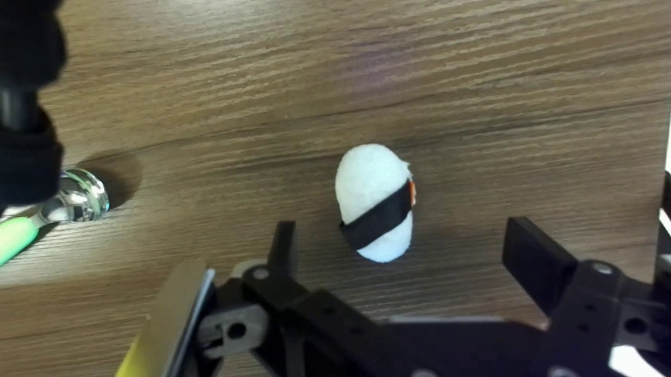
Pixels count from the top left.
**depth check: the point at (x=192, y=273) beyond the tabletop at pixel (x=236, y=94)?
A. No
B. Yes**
A. No

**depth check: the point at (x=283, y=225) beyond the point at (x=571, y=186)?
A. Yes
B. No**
B. No

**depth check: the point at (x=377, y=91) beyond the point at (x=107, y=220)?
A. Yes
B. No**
B. No

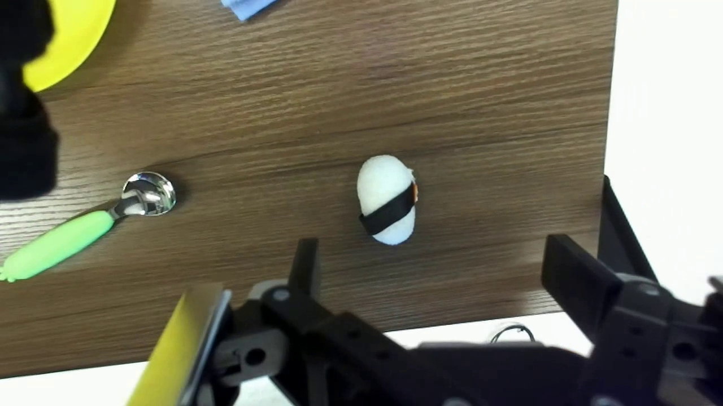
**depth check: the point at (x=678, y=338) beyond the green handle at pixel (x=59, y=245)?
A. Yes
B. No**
B. No

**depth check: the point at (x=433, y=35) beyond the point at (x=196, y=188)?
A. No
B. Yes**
A. No

